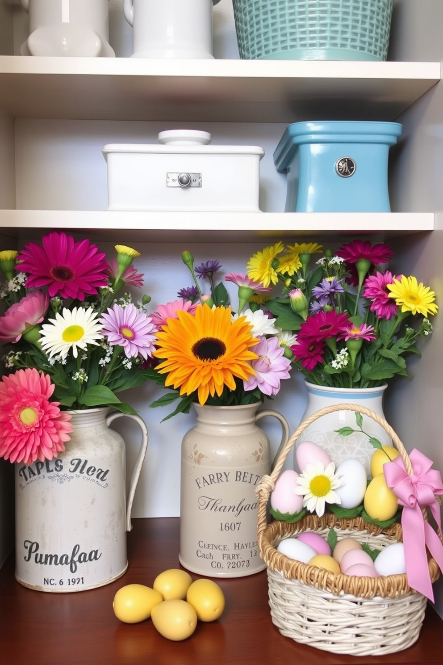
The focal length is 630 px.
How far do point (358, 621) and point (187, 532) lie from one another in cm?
33

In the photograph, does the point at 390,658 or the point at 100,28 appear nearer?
the point at 390,658

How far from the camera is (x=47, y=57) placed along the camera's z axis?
34.7 inches

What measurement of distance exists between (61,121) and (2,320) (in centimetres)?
44

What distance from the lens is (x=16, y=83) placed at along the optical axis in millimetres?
927

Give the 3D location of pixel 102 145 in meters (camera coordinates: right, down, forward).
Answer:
(-0.22, -0.35, 1.16)

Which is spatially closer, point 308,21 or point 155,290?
point 308,21

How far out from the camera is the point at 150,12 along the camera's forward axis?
3.08ft

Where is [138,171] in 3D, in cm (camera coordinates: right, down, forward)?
(-12, -24, 94)

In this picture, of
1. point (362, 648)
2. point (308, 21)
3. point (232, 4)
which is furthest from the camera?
point (232, 4)

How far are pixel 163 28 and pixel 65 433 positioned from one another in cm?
61

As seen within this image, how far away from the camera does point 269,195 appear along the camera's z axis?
46.9 inches

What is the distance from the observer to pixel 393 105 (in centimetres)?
104

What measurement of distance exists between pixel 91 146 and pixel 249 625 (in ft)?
2.78

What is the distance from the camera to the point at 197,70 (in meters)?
0.89

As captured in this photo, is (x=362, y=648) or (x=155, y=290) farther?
(x=155, y=290)

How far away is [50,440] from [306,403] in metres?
0.54

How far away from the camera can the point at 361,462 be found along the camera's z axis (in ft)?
3.18

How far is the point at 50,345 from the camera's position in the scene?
0.88 meters

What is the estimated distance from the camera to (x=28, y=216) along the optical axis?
2.91 feet

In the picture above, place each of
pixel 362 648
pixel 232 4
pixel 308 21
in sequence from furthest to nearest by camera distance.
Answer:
pixel 232 4, pixel 308 21, pixel 362 648

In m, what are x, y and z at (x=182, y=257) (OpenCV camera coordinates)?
(-0.07, -0.13, 1.12)

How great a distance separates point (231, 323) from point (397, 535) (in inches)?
15.2
